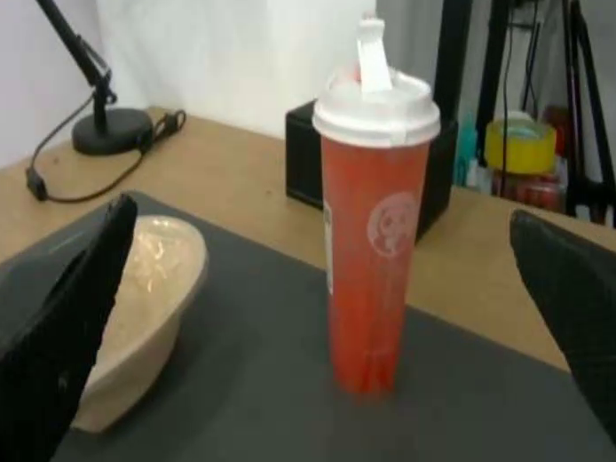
**Question:** At which pixel can you see any cup, and how far away, in m? Format: JSON
**Answer:** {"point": [376, 238], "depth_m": 0.30}

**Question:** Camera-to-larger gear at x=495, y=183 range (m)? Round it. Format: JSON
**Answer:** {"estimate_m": null}

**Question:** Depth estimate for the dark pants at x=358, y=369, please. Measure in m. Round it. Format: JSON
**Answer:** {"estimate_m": null}

